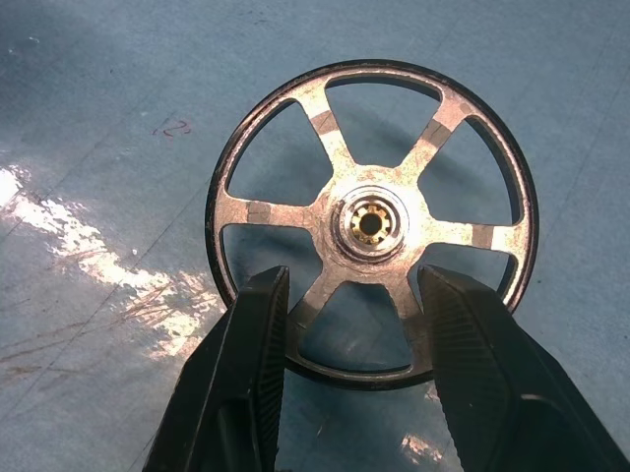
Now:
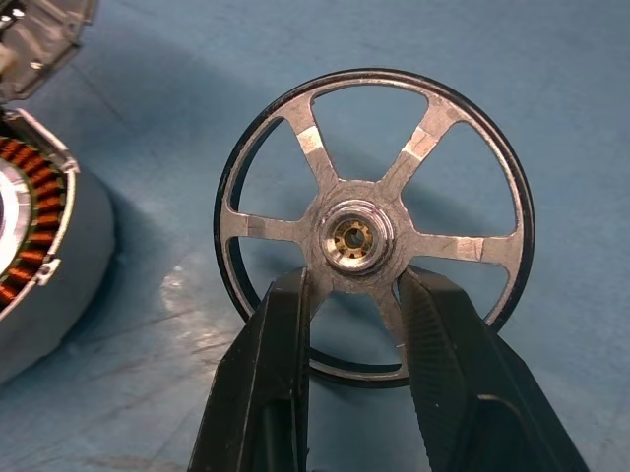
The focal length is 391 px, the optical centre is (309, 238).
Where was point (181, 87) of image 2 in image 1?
[21, 28]
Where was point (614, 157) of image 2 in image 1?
[517, 125]
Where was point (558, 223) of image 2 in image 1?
[449, 199]
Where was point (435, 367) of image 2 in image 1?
on the gripper
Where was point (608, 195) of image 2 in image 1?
hidden
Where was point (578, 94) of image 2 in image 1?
[488, 52]
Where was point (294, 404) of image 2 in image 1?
on the gripper
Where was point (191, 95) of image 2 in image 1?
[34, 40]
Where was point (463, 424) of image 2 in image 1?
on the gripper
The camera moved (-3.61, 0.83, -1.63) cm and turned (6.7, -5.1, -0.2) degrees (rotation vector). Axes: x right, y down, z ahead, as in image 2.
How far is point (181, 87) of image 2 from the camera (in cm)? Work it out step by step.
Same point in image 1: (21, 28)
Lens distortion: small
Corrected for the turn = (21, 28) rotated by (-6.7, 5.1, 0.2) degrees = (85, 93)
Disparity in x = 85 - 181 = -96 px
Pixels from centre = 85 - 309 = -224 px
Depth = (focal length × move right - pixels from centre × move ahead) / disparity = (391 × (-3.61) - (-224) × (-1.63)) / (-96) = (-1411.51 - 365.12) / (-96) = -1776.63 / (-96) = 18.5 cm
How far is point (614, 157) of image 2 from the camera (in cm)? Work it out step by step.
Same point in image 1: (517, 125)
Lens distortion: small
Corrected for the turn = (517, 125) rotated by (-6.7, 5.1, 0.2) degrees = (558, 169)
Disparity in x = 558 - 614 = -56 px
Pixels from centre = 558 - 309 = 249 px
Depth = (focal length × move right - pixels from centre × move ahead) / disparity = (391 × (-3.61) - 249 × (-1.63)) / (-56) = (-1411.51 - (-405.87)) / (-56) = -1005.64 / (-56) = 18.0 cm
